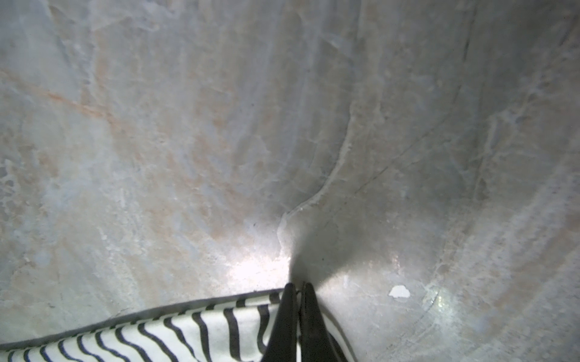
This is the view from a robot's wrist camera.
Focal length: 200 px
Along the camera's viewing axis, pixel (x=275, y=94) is seven centimetres out.
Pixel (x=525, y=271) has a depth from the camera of eight centimetres.
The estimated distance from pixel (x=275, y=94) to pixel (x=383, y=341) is twelve centimetres.
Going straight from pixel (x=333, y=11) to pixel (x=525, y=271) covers twelve centimetres.
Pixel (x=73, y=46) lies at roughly eight centimetres from the camera.
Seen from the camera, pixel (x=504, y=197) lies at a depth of seven centimetres.
